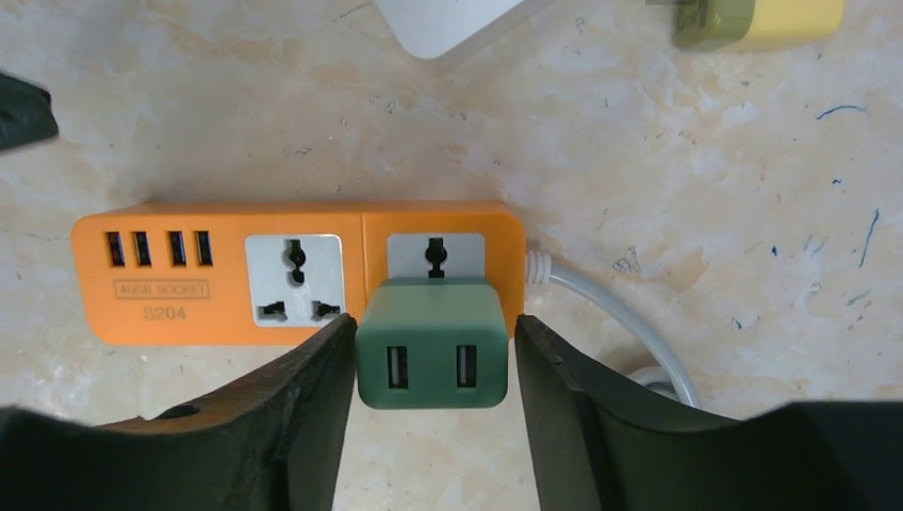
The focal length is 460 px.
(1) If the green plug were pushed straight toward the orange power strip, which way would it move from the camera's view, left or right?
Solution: left
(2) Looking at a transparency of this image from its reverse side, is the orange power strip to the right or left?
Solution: right
